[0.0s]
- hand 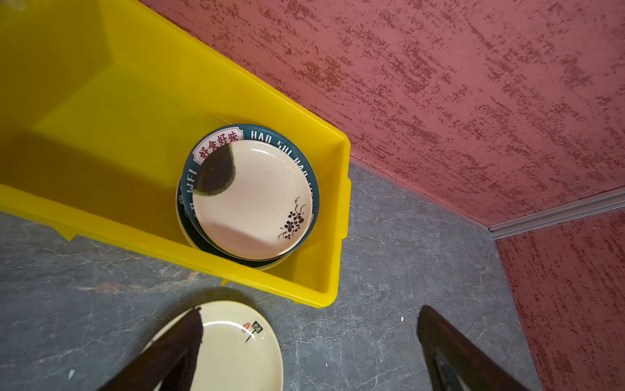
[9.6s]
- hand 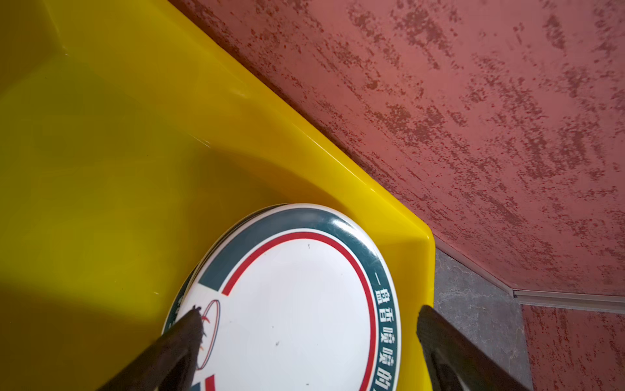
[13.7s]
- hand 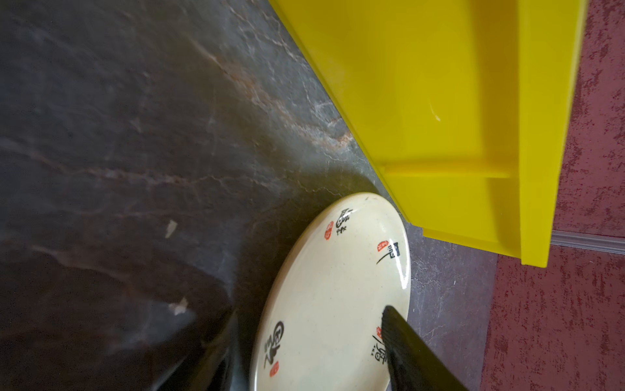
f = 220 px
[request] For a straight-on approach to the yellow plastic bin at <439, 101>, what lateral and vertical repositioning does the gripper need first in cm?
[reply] 6.0 centimetres right, 7.8 centimetres up
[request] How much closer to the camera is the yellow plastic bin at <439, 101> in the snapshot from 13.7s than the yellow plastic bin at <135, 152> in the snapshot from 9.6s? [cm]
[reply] 7.6 centimetres
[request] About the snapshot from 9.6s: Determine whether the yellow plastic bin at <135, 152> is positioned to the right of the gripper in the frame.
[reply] nope
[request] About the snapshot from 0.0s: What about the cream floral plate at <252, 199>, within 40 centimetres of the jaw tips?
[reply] yep
